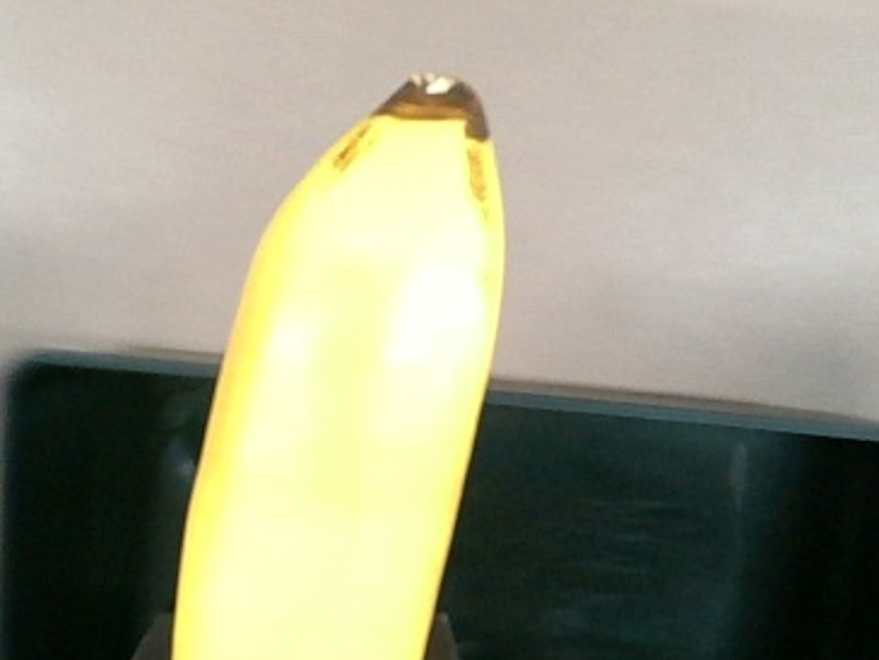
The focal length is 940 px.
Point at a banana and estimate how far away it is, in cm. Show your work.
Pixel: (345, 480)
Edge pixels: (196, 473), (455, 519)
Size in pixels = √((455 − 196)² + (519 − 473)²) = 263 px
Actual size ≈ 3.6 cm
Distance from the camera = focal length × actual size ÷ size in pixels = 940 × 3.6 ÷ 263 = 12.9 cm
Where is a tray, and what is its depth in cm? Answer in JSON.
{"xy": [735, 576], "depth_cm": 37.5}
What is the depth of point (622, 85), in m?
0.360
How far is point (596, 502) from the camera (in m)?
0.373
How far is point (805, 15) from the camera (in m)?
0.356
